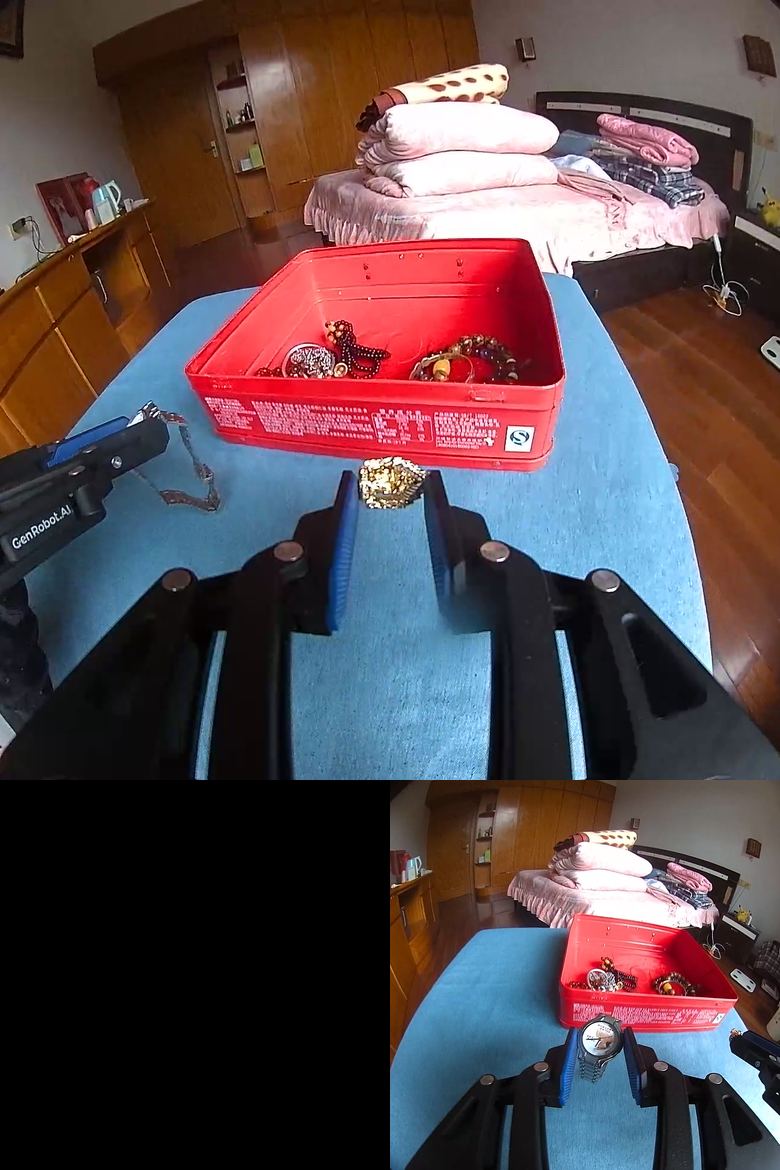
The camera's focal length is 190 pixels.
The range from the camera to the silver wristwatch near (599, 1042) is 11 centimetres.
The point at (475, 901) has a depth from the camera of 246 centimetres.
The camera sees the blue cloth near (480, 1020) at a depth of 21 centimetres.
